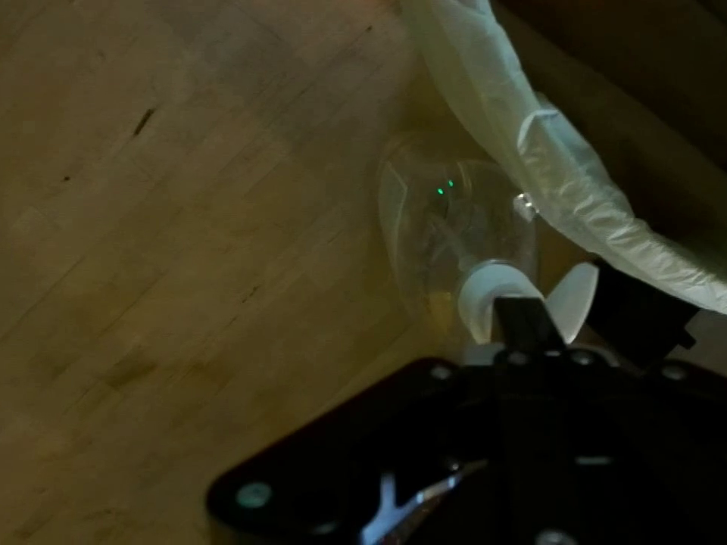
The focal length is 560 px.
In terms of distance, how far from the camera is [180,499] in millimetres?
490

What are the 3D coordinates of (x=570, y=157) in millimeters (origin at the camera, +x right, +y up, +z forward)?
(77, 43, 202)

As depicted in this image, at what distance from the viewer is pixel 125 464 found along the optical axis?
0.476 m

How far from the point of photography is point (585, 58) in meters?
0.300

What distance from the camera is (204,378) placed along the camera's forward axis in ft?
1.493

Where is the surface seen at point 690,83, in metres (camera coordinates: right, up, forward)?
(0.183, 0.106, 0.297)

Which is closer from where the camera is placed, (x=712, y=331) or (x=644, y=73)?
(x=644, y=73)

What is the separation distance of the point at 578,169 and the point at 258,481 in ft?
0.544

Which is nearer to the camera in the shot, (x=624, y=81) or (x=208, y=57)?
(x=624, y=81)

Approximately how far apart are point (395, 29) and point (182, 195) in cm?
18.9

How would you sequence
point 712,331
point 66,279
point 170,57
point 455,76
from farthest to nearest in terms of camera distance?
point 712,331 > point 66,279 > point 170,57 > point 455,76

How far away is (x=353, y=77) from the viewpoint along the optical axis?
0.388 meters

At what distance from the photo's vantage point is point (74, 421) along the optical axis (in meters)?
0.462

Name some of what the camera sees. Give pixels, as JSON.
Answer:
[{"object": "see-through bottle", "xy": [456, 228]}]

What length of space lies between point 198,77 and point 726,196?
12.98 inches

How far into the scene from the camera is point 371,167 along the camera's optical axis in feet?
1.337

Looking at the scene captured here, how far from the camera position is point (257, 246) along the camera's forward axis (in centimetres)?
42.3

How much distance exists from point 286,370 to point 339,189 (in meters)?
0.154
